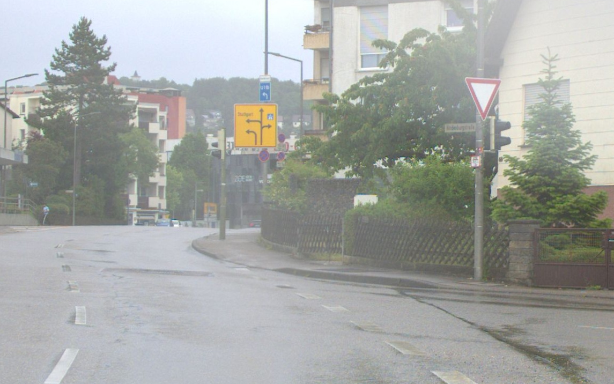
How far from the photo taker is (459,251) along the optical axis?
108 ft

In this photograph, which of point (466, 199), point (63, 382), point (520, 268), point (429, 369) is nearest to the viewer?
point (63, 382)

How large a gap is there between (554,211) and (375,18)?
111 feet

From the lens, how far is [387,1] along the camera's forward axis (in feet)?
213

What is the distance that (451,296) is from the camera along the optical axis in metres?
27.5

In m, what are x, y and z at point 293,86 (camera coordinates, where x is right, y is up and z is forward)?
(-0.45, 3.58, 62.74)

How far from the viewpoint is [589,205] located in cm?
3186

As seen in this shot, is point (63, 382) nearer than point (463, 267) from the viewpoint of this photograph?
Yes

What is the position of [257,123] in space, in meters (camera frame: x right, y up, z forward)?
(-1.70, 2.31, 62.88)

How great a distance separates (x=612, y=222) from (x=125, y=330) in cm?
1484

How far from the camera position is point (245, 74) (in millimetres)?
62755

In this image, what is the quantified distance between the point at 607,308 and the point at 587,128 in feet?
26.7

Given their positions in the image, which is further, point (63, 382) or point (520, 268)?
point (520, 268)

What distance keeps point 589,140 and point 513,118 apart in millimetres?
6471

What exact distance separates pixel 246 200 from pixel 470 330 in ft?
140

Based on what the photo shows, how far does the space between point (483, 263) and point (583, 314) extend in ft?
29.3

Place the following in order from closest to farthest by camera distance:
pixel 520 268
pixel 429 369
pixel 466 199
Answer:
pixel 429 369, pixel 520 268, pixel 466 199

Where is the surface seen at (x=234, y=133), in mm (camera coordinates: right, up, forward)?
(-2028, 1620, 51429)

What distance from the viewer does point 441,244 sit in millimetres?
33597

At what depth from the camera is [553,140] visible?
1270 inches

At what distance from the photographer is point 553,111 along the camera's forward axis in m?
32.5

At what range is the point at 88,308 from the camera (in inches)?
878
